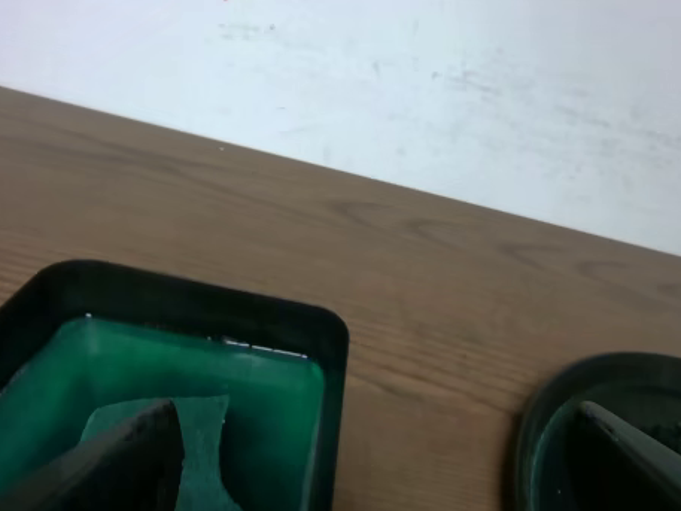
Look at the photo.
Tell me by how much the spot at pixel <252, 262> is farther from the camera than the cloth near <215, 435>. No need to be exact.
about 170 millimeters
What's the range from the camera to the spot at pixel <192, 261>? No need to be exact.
about 399 millimeters
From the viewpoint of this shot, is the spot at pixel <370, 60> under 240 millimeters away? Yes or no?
no
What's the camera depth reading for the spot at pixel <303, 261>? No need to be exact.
about 430 millimeters
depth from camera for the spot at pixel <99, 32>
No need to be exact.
about 548 millimeters
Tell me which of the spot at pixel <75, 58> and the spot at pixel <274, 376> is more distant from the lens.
the spot at pixel <75, 58>
